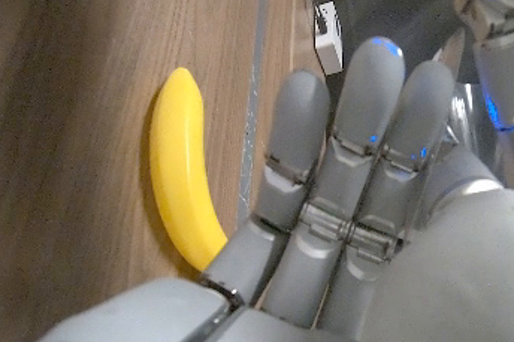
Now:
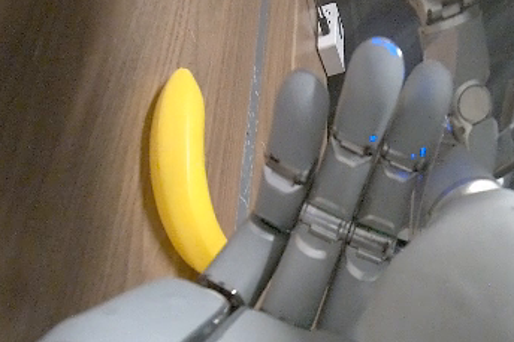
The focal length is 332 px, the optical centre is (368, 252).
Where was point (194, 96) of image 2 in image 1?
[194, 95]
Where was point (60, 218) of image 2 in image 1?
[61, 218]
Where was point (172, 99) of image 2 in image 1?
[171, 98]
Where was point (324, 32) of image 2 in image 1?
[322, 30]
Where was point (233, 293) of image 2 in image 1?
on the gripper
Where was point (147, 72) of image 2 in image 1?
[145, 72]
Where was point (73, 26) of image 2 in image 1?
[72, 26]
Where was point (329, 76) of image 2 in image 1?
[327, 76]
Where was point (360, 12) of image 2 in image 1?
[357, 10]
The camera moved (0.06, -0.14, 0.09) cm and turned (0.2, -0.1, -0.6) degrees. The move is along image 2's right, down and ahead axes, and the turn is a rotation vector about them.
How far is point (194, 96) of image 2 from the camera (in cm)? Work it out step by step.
In image 1: (194, 95)
Lens distortion: small, but non-square pixels can throw off triangulation
Depth ≈ 26.8 cm
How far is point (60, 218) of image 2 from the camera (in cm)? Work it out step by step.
In image 1: (61, 218)
Lens distortion: small
With the camera's turn undone = (61, 218) rotated by (-0.2, 0.1, 0.6) degrees = (63, 216)
Shift in x = 63 - 60 = 3 px, too small to triangulate
Depth ≈ 18.2 cm
